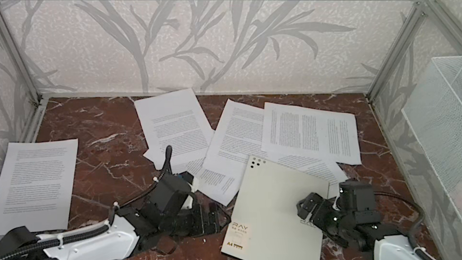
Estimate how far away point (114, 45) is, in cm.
111.8
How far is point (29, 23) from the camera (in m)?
1.052
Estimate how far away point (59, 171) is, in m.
1.046
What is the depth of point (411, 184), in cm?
107.3
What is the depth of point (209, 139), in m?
1.122
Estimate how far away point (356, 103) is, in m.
1.232
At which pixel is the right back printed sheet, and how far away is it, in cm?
(331, 136), 113.8 cm
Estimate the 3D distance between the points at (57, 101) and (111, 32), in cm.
33.0
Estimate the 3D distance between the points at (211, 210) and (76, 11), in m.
0.686
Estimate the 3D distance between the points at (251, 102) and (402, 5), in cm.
52.0
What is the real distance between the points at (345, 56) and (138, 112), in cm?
70.7
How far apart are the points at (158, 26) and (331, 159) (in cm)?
66.8
